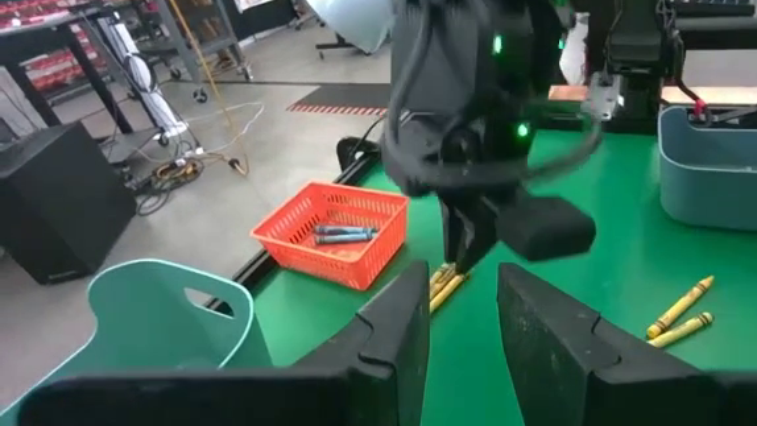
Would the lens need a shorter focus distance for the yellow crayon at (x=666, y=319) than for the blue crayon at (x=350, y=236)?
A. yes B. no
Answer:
A. yes
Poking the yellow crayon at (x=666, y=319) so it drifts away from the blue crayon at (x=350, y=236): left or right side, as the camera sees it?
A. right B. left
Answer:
B. left
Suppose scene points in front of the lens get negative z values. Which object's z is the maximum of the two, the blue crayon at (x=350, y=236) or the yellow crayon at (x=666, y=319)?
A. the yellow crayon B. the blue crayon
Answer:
A. the yellow crayon
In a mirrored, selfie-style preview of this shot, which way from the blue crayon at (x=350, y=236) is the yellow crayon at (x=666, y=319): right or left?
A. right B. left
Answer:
B. left
